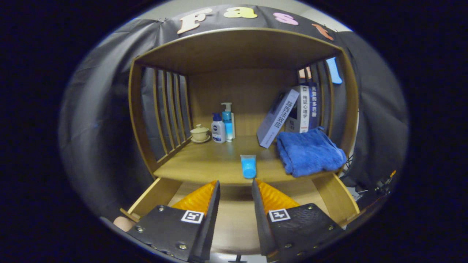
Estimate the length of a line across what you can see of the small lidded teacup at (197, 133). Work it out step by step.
Real span ~ 8.3 cm
Endpoints: (191, 135), (209, 131)
Apparent span = sqrt((209 - 191)**2 + (135 - 131)**2) = 18 px
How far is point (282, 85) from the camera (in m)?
0.488
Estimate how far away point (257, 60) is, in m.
0.366
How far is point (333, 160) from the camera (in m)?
0.211
